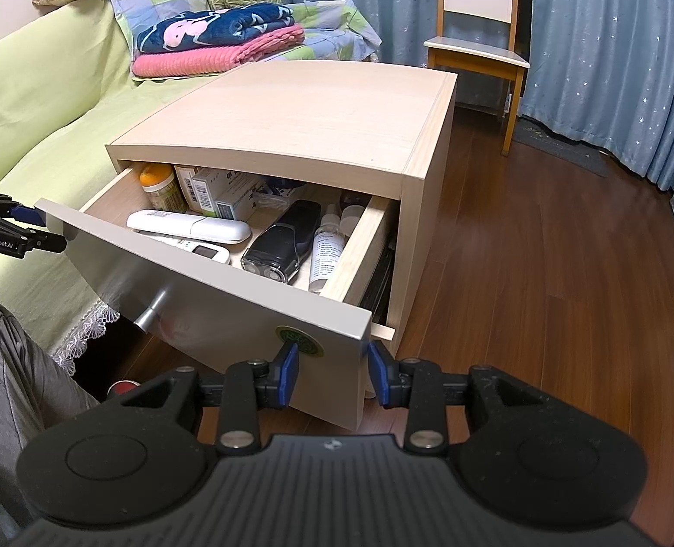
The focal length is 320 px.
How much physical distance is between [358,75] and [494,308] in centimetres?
56.6

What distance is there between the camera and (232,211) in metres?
0.35

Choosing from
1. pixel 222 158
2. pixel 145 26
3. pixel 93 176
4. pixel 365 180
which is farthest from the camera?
pixel 145 26

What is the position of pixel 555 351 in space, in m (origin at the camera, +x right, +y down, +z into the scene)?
(0.487, 0.176, 0.580)

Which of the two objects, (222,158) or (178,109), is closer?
(222,158)

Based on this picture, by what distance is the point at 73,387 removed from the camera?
0.29m

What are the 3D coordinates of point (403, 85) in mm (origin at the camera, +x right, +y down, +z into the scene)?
(80, -225, 332)

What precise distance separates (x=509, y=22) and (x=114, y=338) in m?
1.83

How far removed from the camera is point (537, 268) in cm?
73.8

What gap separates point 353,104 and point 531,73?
1.44 metres

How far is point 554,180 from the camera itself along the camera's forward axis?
39.80 inches

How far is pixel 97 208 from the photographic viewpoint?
0.970 ft

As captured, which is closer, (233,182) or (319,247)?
(319,247)

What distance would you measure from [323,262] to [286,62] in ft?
1.31

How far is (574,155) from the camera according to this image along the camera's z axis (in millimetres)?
1149

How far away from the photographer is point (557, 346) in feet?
1.92

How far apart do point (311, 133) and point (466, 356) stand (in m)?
0.54

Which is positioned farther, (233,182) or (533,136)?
(533,136)

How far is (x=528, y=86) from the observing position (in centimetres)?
114.8

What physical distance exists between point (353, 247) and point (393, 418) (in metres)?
0.43

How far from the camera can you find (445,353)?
0.61 m

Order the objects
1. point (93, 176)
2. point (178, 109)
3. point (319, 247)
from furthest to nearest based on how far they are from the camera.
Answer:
point (93, 176) > point (178, 109) > point (319, 247)

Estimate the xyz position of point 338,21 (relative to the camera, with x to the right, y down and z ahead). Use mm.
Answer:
(10, -1170, 1152)
